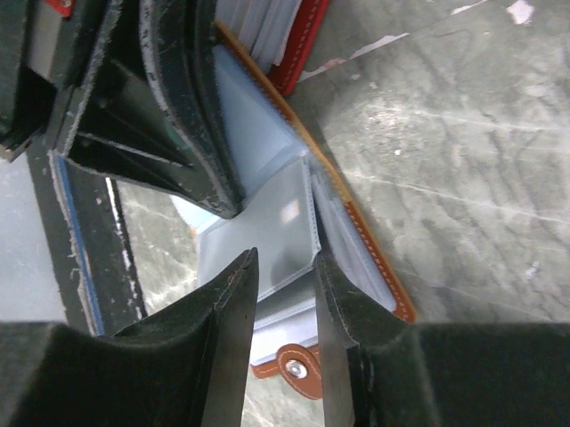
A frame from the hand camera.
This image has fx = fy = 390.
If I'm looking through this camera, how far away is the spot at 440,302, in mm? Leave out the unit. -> 152
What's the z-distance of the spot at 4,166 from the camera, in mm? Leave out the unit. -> 384
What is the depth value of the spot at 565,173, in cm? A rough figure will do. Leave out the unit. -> 12
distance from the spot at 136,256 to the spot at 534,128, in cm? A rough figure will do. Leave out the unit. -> 25
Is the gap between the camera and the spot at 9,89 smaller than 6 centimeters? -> no
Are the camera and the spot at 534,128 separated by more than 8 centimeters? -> yes
